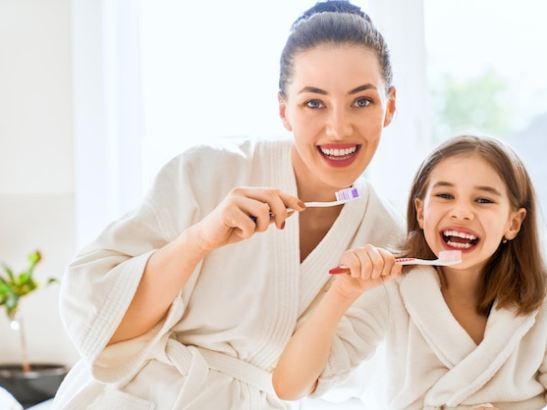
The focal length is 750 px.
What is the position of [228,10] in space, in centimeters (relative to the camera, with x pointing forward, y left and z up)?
(214, 13, 56)

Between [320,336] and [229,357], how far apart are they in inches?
8.2

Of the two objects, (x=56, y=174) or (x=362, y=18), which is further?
(x=56, y=174)

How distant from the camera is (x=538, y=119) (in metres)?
2.07

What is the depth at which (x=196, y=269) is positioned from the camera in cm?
137

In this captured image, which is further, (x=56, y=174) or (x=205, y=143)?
(x=56, y=174)

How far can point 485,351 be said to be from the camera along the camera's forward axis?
4.32ft

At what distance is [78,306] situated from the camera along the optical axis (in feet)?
4.21

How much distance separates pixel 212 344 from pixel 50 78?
1.09 metres

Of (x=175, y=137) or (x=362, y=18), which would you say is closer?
(x=362, y=18)

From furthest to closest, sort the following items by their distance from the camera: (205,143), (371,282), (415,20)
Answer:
(415,20)
(205,143)
(371,282)

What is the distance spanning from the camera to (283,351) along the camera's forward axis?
1343 millimetres

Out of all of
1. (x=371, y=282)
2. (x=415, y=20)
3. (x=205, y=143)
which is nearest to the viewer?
(x=371, y=282)

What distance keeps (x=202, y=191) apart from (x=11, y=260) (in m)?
0.96

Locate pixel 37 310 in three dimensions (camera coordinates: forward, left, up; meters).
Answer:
(2.11, 0.66, -0.30)

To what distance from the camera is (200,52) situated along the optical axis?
2153 millimetres

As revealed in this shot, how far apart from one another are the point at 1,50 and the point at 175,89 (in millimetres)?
509

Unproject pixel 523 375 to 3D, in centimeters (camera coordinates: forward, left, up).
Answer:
(132, -45, -30)

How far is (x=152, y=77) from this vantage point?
219 centimetres

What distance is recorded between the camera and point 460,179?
1308mm

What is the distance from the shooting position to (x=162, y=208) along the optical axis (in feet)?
4.53

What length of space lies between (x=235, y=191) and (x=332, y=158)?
22 centimetres

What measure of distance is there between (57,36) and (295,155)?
0.98 metres
